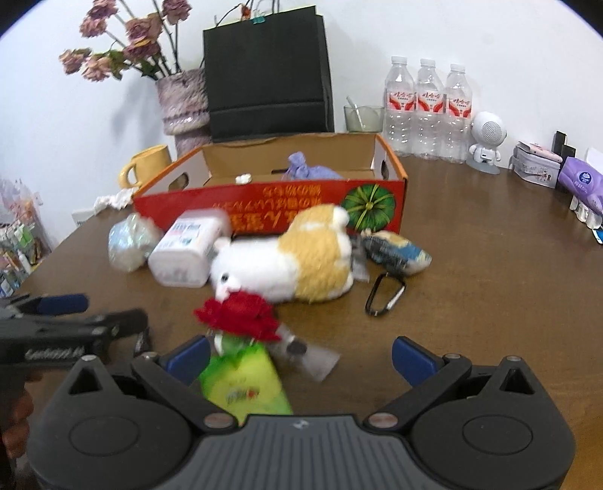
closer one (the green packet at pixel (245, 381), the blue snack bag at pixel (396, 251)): the green packet
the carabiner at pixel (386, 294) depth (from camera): 23.7 cm
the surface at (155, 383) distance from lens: 6.7 cm
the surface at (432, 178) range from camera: 44.6 cm
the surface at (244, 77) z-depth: 45.2 cm
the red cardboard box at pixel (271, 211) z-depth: 29.5 cm
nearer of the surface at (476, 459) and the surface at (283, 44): the surface at (476, 459)
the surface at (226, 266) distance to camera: 22.1 cm
